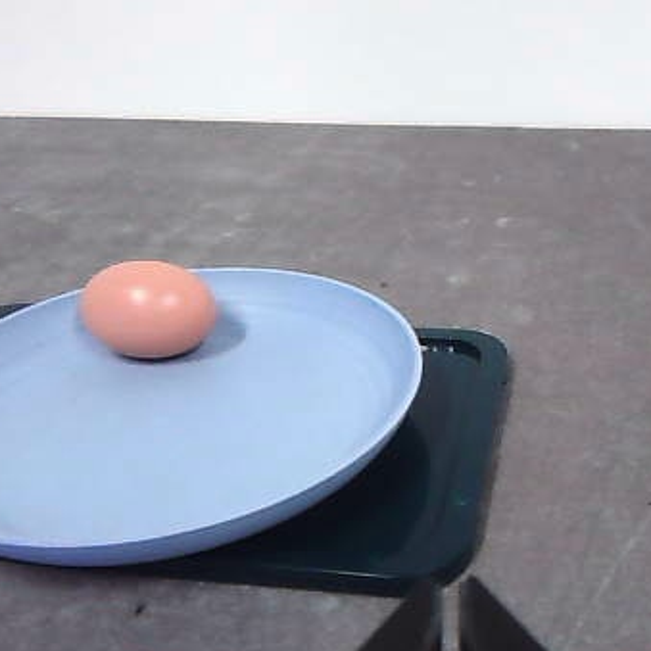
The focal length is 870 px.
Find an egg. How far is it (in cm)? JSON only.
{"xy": [150, 310], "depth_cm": 36.7}
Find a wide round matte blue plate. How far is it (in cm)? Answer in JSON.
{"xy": [43, 446], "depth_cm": 33.8}
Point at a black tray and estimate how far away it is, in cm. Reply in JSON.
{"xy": [402, 527], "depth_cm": 30.0}
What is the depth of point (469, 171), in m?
0.61
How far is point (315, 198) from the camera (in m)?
0.58
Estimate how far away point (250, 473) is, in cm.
32.4
